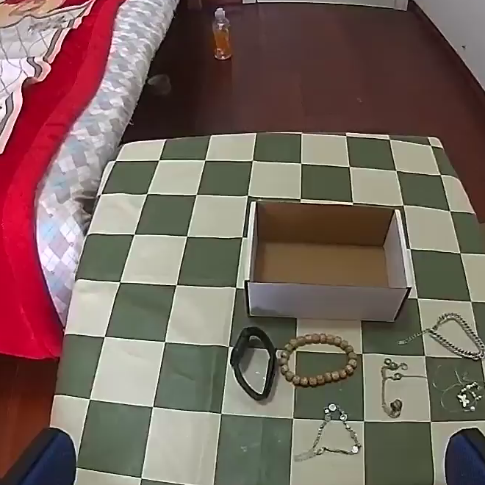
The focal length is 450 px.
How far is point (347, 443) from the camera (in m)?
0.445
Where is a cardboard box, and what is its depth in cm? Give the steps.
Location: (329, 260)
Edges: (326, 319), (331, 203)
Span in pixels = sqrt((331 - 326)^2 + (319 - 203)^2) = 116 px
Physical span ≈ 14.3 cm
Distance from the camera = focal length * physical span / span in pixels = 450 * 14.3 / 116 = 55.5 cm
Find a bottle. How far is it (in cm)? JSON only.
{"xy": [223, 51], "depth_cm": 170.2}
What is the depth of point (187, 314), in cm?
53.2
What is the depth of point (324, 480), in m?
0.425
